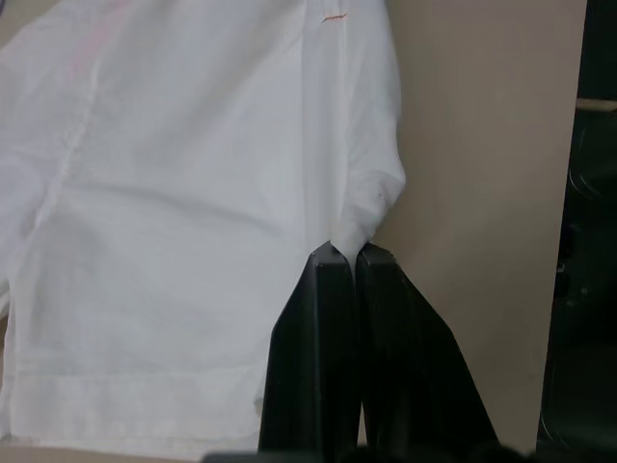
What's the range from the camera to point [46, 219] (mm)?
I'd say 228 millimeters.
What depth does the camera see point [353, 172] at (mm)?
Estimated at 105 millimeters.
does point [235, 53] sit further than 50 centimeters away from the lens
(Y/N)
N
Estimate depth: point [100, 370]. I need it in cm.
About 17.3 centimeters from the camera.
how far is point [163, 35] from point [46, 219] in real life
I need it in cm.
I get 14.0 centimeters.
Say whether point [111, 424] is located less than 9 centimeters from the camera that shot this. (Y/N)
N
